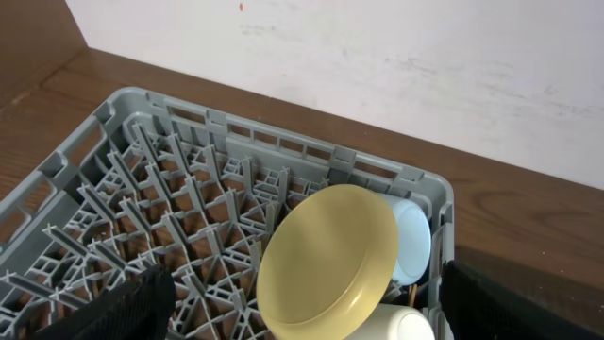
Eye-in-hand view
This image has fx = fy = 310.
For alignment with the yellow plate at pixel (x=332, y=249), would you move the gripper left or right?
right
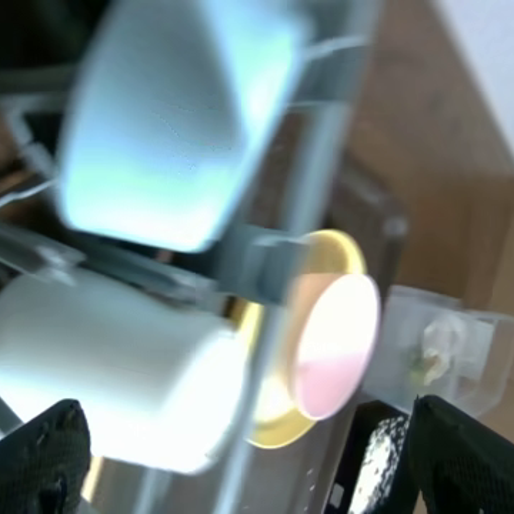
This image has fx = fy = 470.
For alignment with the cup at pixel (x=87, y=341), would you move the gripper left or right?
left
